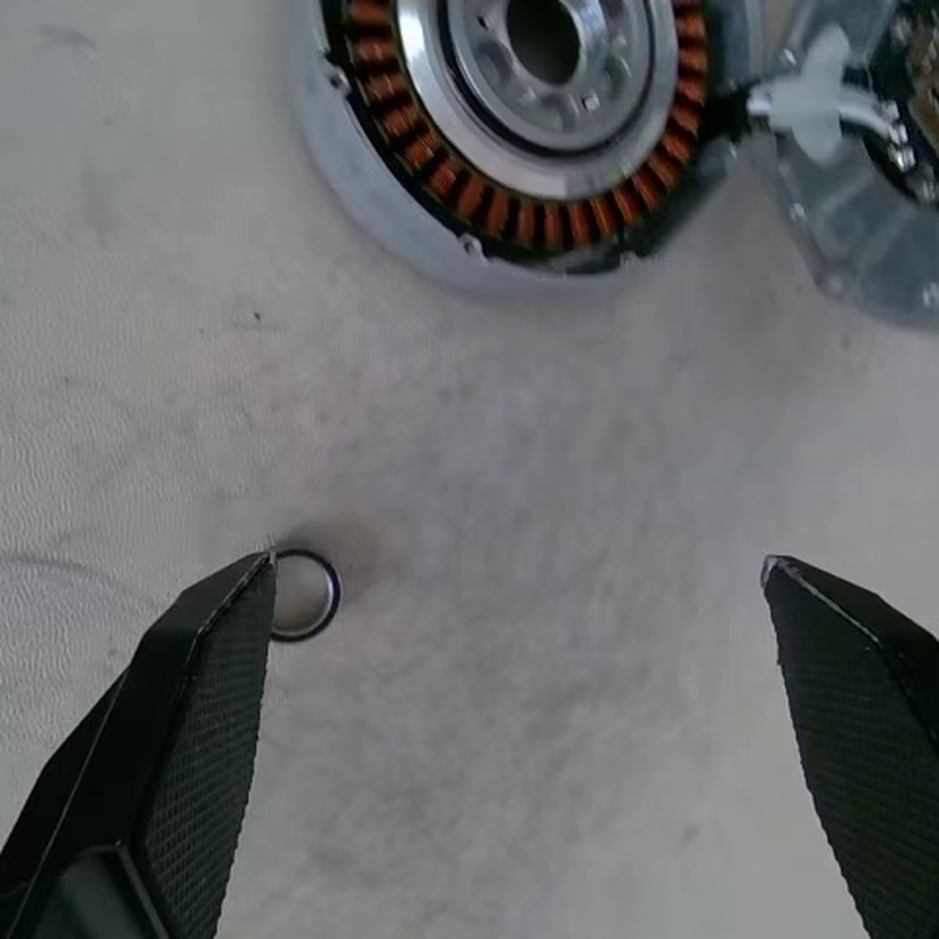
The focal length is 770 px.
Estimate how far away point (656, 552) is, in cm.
17.2
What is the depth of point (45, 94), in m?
0.119
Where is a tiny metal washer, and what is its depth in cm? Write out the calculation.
Position in the image: (298, 562)
Endpoints: (306, 641), (308, 551)
Apparent size = sqrt((308 - 306)^2 + (641 - 551)^2) = 90 px
Actual size ≈ 1.6 cm
Depth = focal length * actual size / apparent size = 770 * 1.6 / 90 = 13.7 cm
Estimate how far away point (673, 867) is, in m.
0.178
